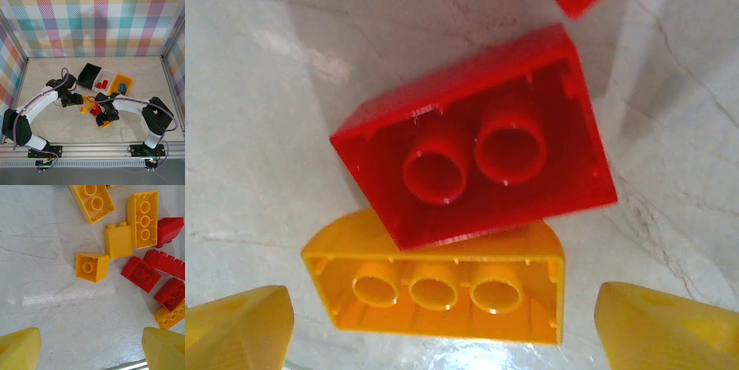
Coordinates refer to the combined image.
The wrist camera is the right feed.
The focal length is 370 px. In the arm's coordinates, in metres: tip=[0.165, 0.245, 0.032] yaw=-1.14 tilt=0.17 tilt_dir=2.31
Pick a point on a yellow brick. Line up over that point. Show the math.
Yellow brick: pixel (441, 290)
Going straight down, the gripper lands at: (443, 298)
Error right in the image: about 0.000 m
Error up in the image: about 0.001 m
Image right, in the arm's axes = (cos(yaw), sin(yaw)) = (cos(-1.14), sin(-1.14)) = (0.418, -0.909)
Image up, in the arm's axes = (-sin(yaw), cos(yaw)) = (0.909, 0.418)
Move = error right * image right + error up * image up = 0.000 * (0.418, -0.909) + 0.001 * (0.909, 0.418) = (0.001, 0.000) m
Goal = tip + move = (0.165, 0.245) + (0.001, 0.000) = (0.166, 0.245) m
Distance to move = sqrt(0.001^2 + 0.000^2) = 0.001 m
Lined up before moving (within 0.02 m)? 0.001 < 0.02, so yes
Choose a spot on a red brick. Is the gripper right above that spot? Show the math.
Red brick: pixel (478, 141)
Going straight down, the gripper lands at: (443, 298)
Error right in the image: about 0.008 m
Error up in the image: about 0.047 m
Image right, in the arm's axes = (cos(yaw), sin(yaw)) = (cos(-1.14), sin(-1.14)) = (0.418, -0.909)
Image up, in the arm's axes = (-sin(yaw), cos(yaw)) = (0.909, 0.418)
Move = error right * image right + error up * image up = 0.008 * (0.418, -0.909) + 0.047 * (0.909, 0.418) = (0.046, 0.012) m
Goal = tip + move = (0.165, 0.245) + (0.046, 0.012) = (0.211, 0.257) m
Distance to move = sqrt(0.046^2 + 0.012^2) = 0.048 m
Lined up (within 0.02 m)? 0.048 >= 0.02, so no
